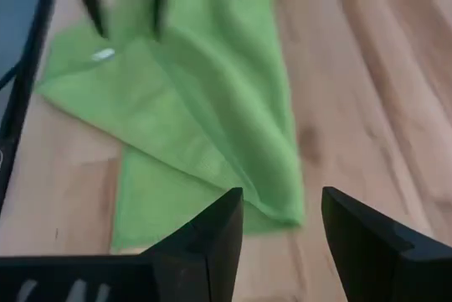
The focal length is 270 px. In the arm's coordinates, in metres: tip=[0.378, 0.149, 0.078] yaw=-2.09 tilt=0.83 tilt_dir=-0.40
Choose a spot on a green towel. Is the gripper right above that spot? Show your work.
Green towel: at (185, 95)
Going straight down, the gripper lands at: (289, 235)
Gap right in the image ≈ -0.085 m
Gap up in the image ≈ 0.119 m
Image right, in the arm's axes = (cos(yaw), sin(yaw)) = (cos(-2.09), sin(-2.09)) = (-0.496, -0.868)
Image up, in the arm's axes = (-sin(yaw), cos(yaw)) = (0.868, -0.496)
Move = gap right × image right + gap up × image up = -0.085 × (-0.496, -0.868) + 0.119 × (0.868, -0.496) = (0.145, 0.015) m
Target = tip + move = (0.378, 0.149) + (0.145, 0.015) = (0.523, 0.164) m
Distance to move = √(0.145² + 0.015²) = 0.146 m
Lined up (within 0.02 m)? 0.146 ≥ 0.02, so no
